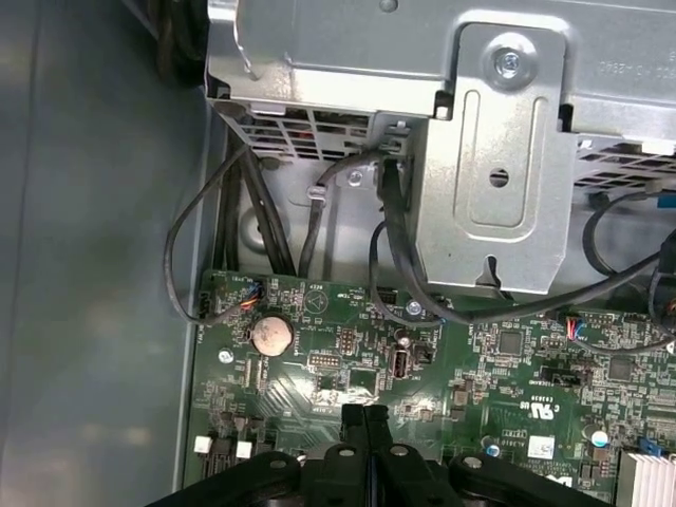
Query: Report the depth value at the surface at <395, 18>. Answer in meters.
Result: 0.13 m
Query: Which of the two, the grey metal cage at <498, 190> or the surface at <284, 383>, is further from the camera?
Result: the surface at <284, 383>
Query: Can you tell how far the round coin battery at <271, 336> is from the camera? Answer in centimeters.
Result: 21 cm
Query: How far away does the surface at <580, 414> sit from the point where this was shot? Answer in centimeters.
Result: 22 cm
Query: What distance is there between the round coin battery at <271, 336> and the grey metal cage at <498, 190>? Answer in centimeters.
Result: 13 cm
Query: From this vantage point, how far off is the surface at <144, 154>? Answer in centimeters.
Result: 15 cm
